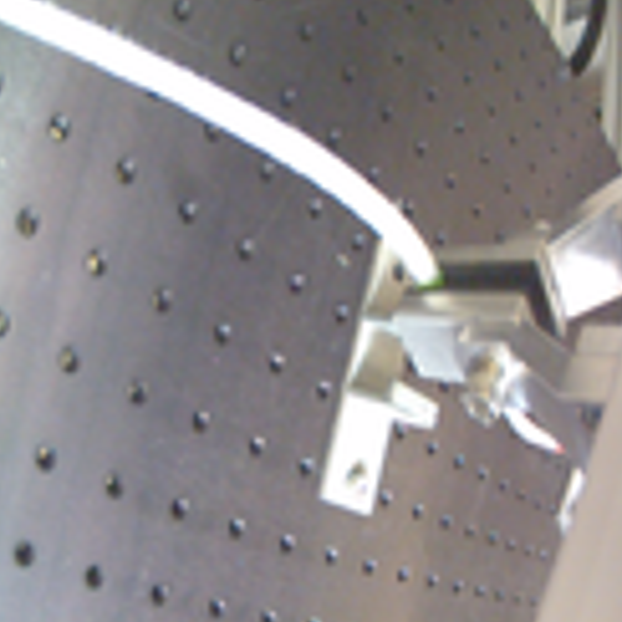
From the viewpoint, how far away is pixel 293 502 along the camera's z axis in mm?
210

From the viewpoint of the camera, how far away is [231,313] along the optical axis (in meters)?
0.193

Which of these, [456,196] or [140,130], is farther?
[456,196]

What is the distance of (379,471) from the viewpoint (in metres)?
0.240

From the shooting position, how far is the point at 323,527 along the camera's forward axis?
0.220 m

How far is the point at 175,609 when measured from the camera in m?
0.179

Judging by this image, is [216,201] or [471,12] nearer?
[216,201]

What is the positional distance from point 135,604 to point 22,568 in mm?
41

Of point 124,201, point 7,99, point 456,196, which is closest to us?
point 7,99

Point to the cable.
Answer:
[267,145]

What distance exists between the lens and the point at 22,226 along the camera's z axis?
15.1cm

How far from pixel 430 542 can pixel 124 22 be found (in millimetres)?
228

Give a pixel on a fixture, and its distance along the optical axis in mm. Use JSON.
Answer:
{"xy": [374, 405], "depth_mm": 212}

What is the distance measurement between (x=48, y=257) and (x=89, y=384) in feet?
0.109

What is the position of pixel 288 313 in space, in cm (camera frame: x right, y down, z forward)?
(-0.9, 0.1, 20.9)

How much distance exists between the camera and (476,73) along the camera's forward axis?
28.7cm

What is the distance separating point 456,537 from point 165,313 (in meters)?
0.187

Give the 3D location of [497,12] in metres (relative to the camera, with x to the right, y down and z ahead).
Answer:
(0.116, -0.140, 0.302)

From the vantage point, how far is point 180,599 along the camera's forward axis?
18.1 centimetres
